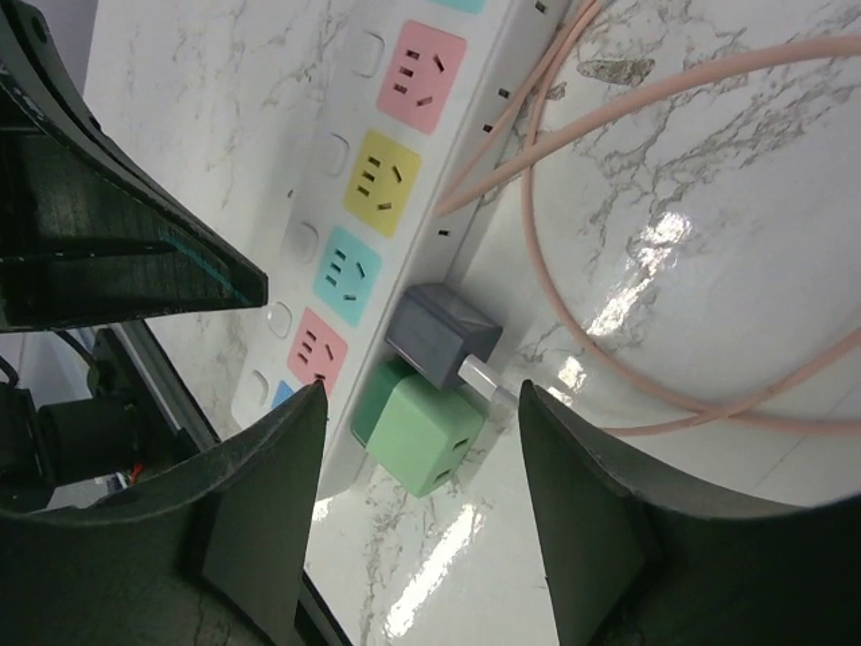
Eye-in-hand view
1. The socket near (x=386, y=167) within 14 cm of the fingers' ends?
Yes.
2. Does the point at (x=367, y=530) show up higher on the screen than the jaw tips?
No.
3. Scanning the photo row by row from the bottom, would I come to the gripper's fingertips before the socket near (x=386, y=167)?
Yes.
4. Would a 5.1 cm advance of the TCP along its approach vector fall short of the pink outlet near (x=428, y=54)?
Yes.
